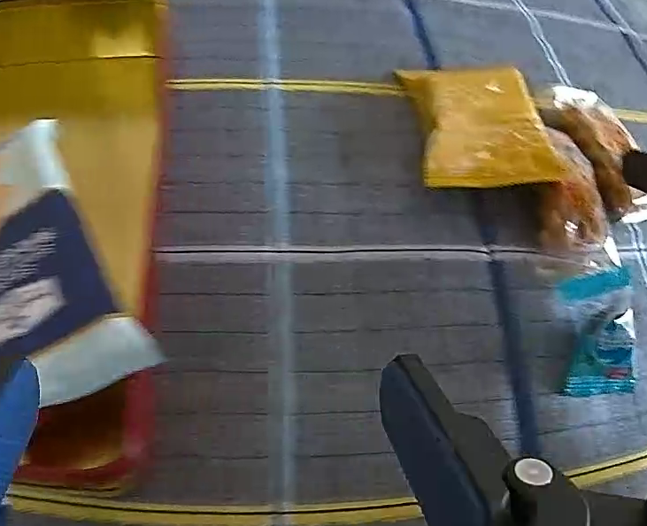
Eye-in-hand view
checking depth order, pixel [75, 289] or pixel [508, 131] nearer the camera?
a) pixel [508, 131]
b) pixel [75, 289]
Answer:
b)
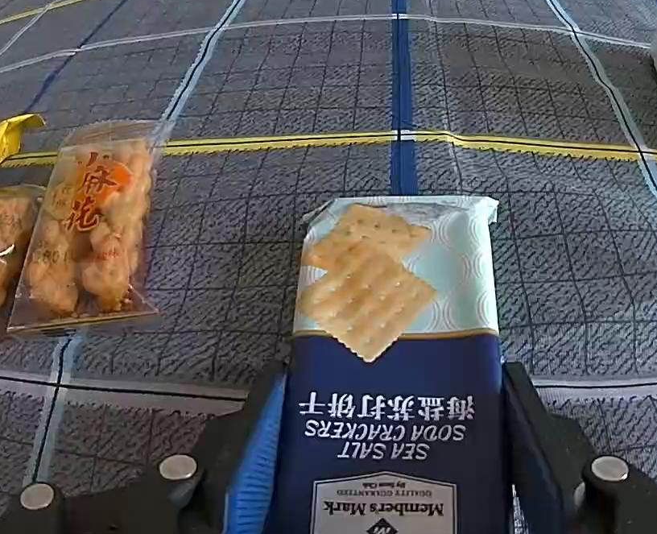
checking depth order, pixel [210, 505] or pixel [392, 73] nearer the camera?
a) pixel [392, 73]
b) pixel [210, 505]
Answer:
b)
